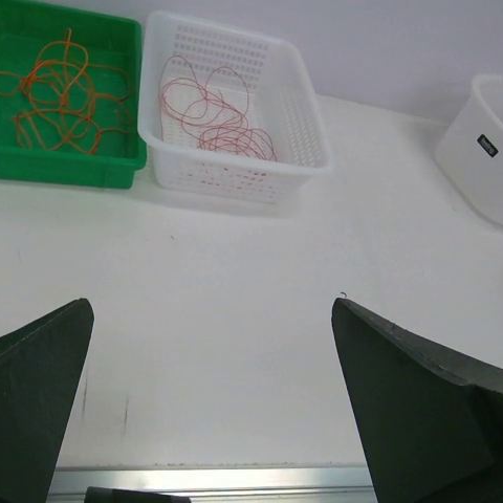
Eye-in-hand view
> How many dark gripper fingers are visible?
Two dark gripper fingers are visible.
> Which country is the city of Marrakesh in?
Marrakesh is in Morocco.
> Please check if the white perforated basket at x=234, y=177's width goes beyond 11 cm.
yes
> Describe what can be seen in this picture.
Two dark gripper fingers reach over a white tabletop, with containers of tangled cord or wire along the back and part of another white container at the right.
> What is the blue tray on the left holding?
The tray on the left is green, not blue, and it holds a tangled orange cord.
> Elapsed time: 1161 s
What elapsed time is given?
1161 seconds
